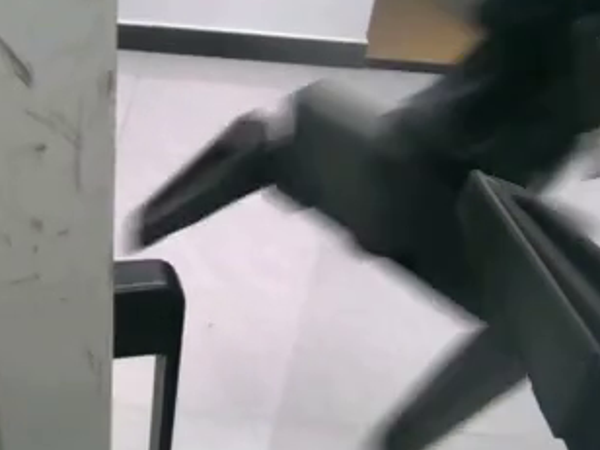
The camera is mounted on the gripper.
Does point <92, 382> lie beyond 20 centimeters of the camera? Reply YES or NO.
NO
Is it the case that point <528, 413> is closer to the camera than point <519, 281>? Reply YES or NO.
NO
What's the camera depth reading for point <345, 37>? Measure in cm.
Roughly 189.9 centimeters
